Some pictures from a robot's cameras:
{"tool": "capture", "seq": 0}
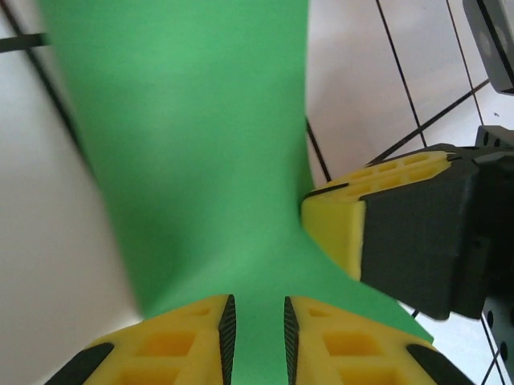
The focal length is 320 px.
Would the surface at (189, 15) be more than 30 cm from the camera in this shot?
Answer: No
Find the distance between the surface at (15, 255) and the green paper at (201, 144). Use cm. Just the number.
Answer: 7.1
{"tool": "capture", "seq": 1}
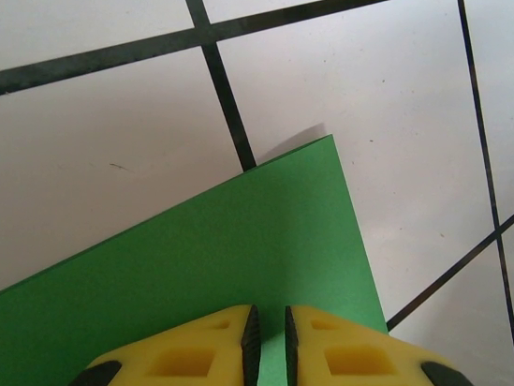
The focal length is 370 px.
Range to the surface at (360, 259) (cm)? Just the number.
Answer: 11.0
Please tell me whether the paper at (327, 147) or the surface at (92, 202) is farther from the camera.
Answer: paper at (327, 147)
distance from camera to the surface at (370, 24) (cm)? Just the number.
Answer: 10.7
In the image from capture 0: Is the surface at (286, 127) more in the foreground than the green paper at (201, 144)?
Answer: No
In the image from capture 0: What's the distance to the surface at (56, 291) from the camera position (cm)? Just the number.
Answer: 9.8
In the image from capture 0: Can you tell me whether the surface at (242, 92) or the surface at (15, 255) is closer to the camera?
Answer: surface at (15, 255)
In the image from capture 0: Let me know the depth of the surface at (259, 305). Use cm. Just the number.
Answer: 13.8
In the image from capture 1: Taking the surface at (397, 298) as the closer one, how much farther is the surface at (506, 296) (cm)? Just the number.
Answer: 3.6
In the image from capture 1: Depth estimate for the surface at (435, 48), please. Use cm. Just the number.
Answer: 12.2
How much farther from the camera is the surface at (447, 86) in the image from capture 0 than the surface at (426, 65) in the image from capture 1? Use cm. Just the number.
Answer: 12.8
